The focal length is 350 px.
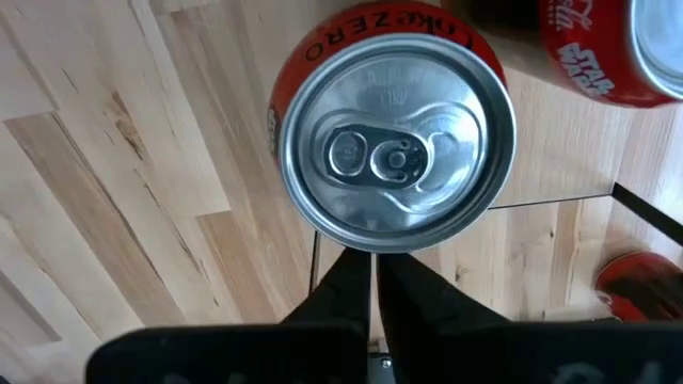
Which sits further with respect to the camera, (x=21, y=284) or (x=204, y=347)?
(x=21, y=284)

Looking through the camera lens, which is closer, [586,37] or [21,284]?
[586,37]

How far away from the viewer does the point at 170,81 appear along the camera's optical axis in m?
0.230

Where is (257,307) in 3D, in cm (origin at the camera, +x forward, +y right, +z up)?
(33.3, -8.8, -11.3)

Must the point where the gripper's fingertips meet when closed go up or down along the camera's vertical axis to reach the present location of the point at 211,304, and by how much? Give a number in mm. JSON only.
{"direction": "down", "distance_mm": 90}

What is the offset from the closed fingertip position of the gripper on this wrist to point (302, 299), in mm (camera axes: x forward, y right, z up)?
(220, -54, -84)

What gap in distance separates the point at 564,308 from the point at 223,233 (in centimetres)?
33.8

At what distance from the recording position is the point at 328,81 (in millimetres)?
73

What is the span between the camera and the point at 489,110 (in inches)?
3.05

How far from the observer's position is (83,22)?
0.695 feet

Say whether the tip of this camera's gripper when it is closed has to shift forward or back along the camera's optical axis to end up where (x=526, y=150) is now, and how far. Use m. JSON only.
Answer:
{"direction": "forward", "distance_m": 0.101}

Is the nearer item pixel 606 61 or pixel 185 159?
pixel 606 61

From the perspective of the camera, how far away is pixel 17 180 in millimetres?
262

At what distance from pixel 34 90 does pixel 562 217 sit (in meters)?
0.409

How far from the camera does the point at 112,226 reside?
0.933ft

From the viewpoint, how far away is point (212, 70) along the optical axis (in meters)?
0.228

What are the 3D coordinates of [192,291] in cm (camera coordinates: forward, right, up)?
(32.1, -14.6, -9.4)

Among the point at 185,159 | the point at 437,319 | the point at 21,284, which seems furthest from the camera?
the point at 21,284

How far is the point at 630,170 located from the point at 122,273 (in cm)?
43.9

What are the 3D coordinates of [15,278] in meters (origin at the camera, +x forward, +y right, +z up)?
(0.309, -0.301, -0.079)

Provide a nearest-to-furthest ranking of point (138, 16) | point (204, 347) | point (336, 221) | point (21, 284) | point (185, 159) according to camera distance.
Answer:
point (204, 347), point (336, 221), point (138, 16), point (185, 159), point (21, 284)

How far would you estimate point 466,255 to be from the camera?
1.014 ft

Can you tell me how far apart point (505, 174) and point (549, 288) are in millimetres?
309

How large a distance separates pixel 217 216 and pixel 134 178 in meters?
0.067

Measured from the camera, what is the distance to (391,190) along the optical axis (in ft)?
0.270

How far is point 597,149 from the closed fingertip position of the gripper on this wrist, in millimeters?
183

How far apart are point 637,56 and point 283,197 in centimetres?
23.5
